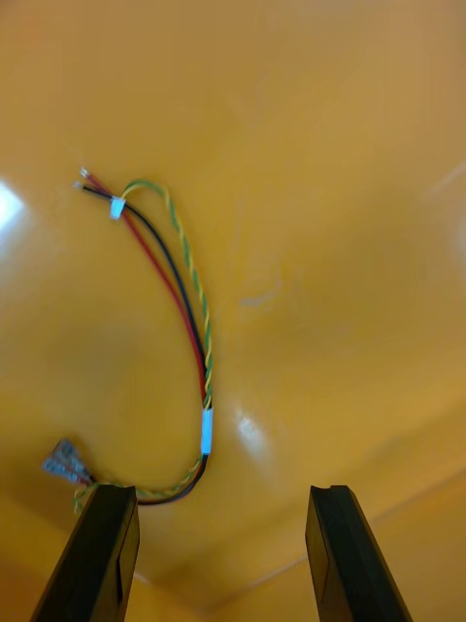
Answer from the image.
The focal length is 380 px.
Q1. At what distance from the camera does pixel (424, 73) appear? Use centimetres.
A1. 11.2 centimeters

Q2. What's the camera depth reading for pixel (413, 54)? Use centimetres.
A2. 11.0 centimeters

Q3. Give the depth of pixel (86, 196) relative to the camera. Use centimetres.
A3. 12.4 centimeters

Q4. the camera and pixel (412, 414) less than 40 centimeters apart? Yes or no?
A4. yes

Q5. From where this photo was taken, how far away is pixel (214, 549)? Use centimetres.
A5. 20.6 centimeters

Q6. i need the depth for pixel (263, 2)
Use centimetres.
A6. 10.3 centimeters

Q7. Could you check if pixel (438, 589) is closer to the camera than 30 centimeters? Yes or no?
A7. yes

